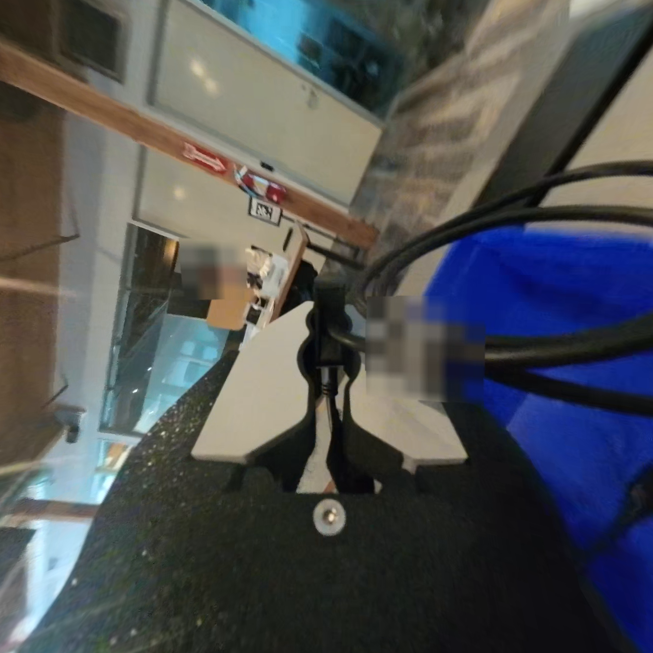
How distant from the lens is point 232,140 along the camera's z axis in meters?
3.07

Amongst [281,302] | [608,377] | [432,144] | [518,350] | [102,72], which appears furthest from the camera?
[102,72]

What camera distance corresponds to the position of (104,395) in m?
4.39

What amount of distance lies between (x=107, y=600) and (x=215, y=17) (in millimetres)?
3992

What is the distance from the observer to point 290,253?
5.844 feet

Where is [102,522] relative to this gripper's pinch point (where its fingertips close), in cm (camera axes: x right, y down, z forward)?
(-4.3, 4.6, -9.2)

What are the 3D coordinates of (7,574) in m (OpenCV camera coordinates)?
(-3.674, 2.855, 3.157)

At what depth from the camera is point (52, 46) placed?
2443 mm

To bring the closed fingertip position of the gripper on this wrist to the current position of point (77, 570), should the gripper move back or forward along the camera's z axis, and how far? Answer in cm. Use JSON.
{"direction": "back", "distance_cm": 9.8}

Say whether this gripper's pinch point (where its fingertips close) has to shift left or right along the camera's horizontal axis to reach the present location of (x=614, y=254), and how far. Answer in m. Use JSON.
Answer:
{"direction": "right", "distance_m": 0.162}

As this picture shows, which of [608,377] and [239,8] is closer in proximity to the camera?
[608,377]

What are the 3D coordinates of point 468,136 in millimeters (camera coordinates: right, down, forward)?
(858, -1147, 1651)

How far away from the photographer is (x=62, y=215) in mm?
3117

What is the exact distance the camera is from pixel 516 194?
6.39 inches

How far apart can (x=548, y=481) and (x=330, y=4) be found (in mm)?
4124

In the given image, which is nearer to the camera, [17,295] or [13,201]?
[13,201]

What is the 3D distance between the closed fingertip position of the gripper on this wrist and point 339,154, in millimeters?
3773

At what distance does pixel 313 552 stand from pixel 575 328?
0.961ft

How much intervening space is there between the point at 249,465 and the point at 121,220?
4176 millimetres

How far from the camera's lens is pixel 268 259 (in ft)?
5.64

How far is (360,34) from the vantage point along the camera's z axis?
2842mm

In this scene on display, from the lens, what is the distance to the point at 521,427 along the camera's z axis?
0.26 m

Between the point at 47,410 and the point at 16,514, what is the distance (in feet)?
4.80

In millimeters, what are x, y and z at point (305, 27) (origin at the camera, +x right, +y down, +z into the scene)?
(-211, -3022, 2765)

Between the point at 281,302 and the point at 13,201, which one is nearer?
the point at 281,302

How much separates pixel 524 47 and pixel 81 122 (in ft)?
12.47

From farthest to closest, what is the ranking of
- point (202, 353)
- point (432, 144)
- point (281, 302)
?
point (202, 353) > point (432, 144) > point (281, 302)
